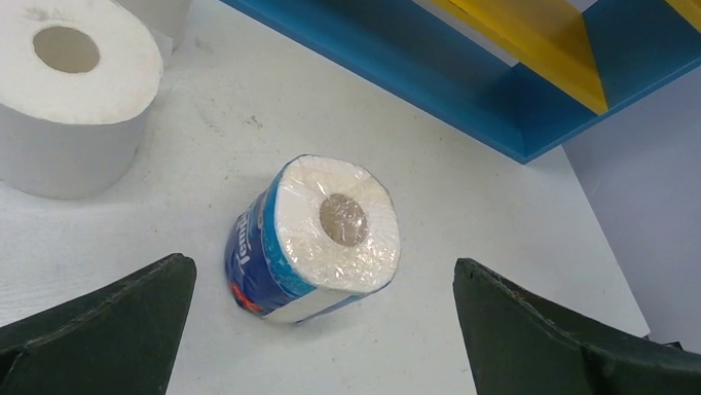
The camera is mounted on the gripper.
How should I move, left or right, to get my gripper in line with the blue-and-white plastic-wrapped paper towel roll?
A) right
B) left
B
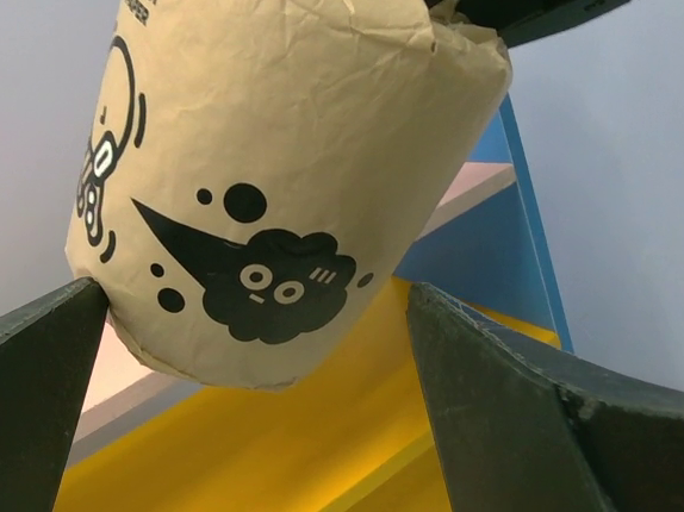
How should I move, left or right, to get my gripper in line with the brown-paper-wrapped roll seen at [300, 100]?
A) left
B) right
B
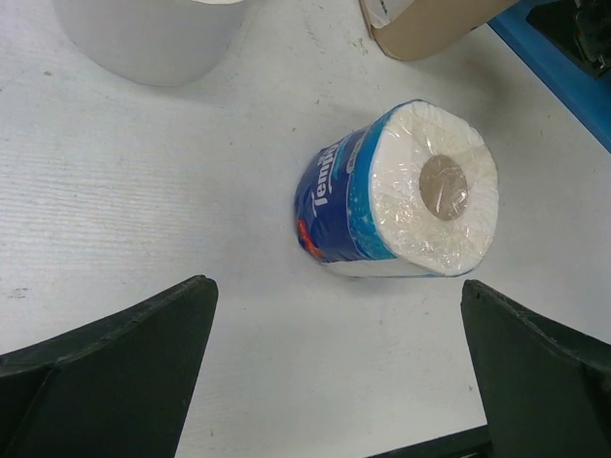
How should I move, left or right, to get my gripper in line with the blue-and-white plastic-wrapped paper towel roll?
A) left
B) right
B
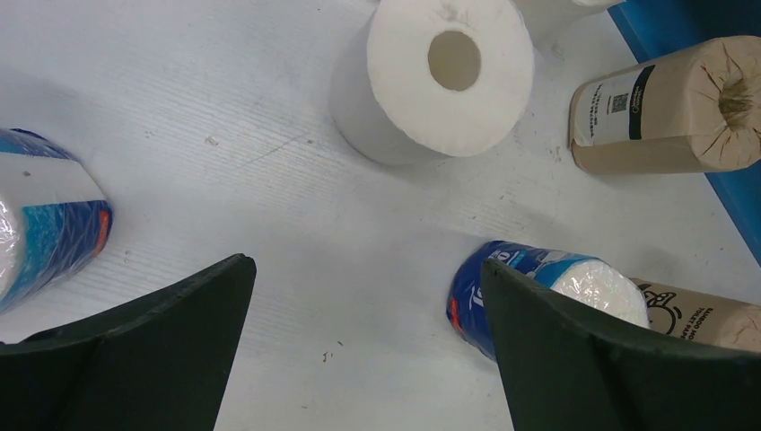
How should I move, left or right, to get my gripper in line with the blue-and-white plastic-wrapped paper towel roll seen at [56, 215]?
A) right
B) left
B
